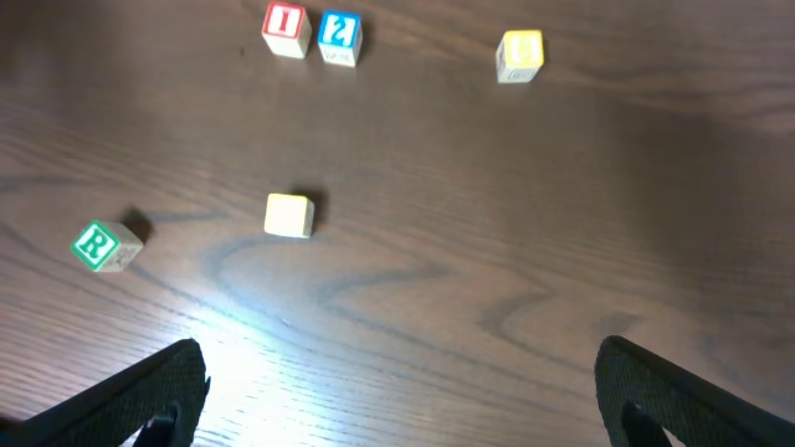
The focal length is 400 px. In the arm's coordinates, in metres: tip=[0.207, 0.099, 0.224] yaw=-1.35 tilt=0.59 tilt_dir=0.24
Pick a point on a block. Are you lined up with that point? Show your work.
Block: pixel (106, 246)
Spot straight below the gripper: (398, 309)
Offset right in the picture ≈ -0.225 m
Offset up in the picture ≈ 0.047 m
Picture right, in the arm's axes = (cos(yaw), sin(yaw)) = (cos(-1.35), sin(-1.35)) = (0.219, -0.976)
Picture up, in the arm's axes = (-sin(yaw), cos(yaw)) = (0.976, 0.219)
Move = offset right × picture right + offset up × picture up = -0.225 × (0.219, -0.976) + 0.047 × (0.976, 0.219) = (-0.003, 0.230) m
Target = tip + move = (0.207, 0.099) + (-0.003, 0.230) = (0.204, 0.329) m
Distance to move = √((-0.003)² + 0.230²) = 0.230 m
Lined up (within 0.02 m)? 0.230 ≥ 0.02, so no
